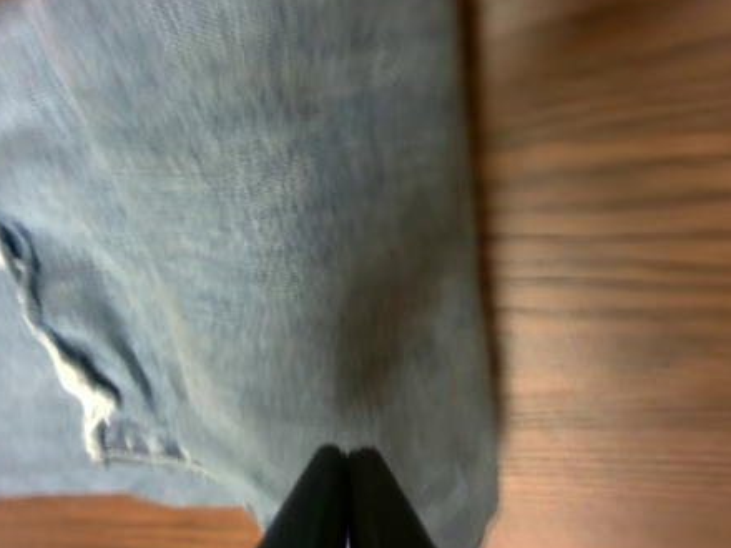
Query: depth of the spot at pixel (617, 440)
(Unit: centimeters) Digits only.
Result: 15.1
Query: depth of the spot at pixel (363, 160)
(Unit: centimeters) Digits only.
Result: 12.3
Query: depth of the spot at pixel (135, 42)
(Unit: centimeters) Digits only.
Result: 12.3
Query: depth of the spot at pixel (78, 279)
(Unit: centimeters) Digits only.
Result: 17.8
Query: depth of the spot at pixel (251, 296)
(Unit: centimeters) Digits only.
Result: 14.7
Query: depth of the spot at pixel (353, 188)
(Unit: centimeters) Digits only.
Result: 12.6
